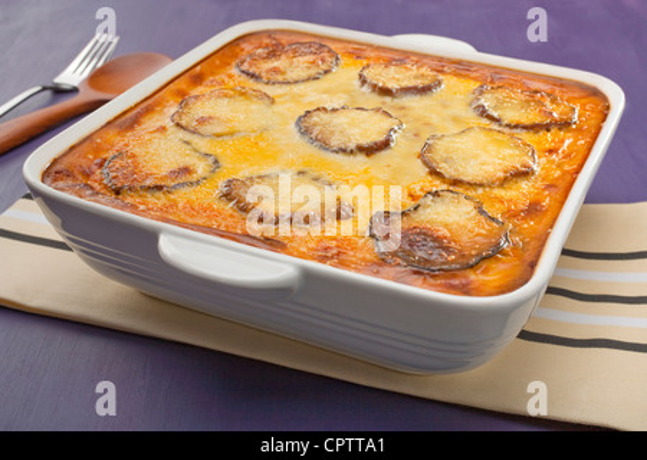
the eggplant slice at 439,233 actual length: 6.0 centimetres
